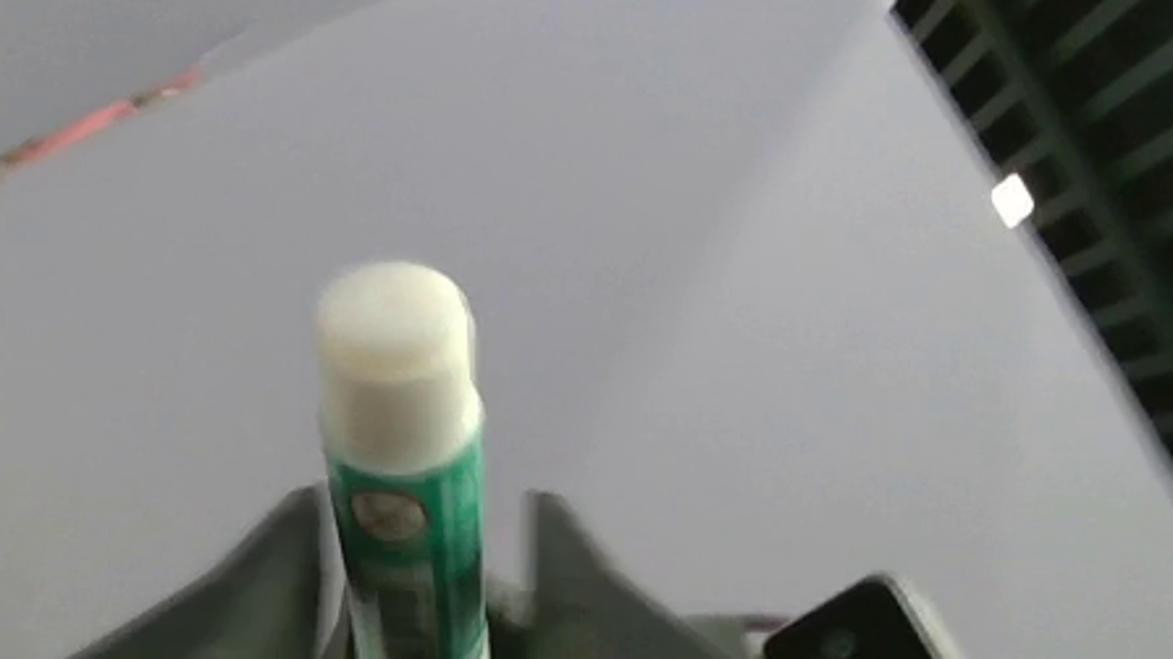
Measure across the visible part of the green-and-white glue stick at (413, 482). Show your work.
Actual span ≈ 1.8 cm
Edges: (330, 491), (482, 476)
Span in pixels = √((482 − 330)² + (491 − 476)²) = 153 px
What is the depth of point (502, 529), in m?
0.806
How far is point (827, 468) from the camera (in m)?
0.792
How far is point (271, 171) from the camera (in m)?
0.872
